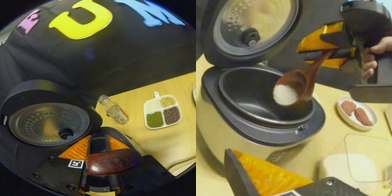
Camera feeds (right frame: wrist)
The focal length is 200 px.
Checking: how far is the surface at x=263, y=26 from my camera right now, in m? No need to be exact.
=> approx. 0.43 m
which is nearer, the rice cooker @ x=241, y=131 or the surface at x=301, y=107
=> the rice cooker @ x=241, y=131
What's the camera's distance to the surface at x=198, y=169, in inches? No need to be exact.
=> approx. 14 in
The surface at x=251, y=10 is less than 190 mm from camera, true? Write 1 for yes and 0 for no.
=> 0
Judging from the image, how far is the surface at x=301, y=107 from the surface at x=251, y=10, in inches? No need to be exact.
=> approx. 11 in
